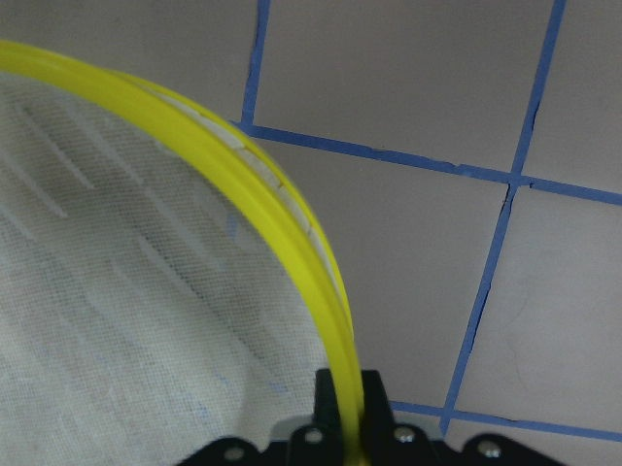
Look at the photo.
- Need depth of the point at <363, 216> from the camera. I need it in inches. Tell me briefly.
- The camera depth at the point at <363, 216> is 15.8 inches.
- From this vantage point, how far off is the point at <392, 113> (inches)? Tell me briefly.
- The point at <392, 113> sits 15.0 inches from the camera.
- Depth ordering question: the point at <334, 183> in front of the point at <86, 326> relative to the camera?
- No
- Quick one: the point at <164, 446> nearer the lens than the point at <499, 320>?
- Yes
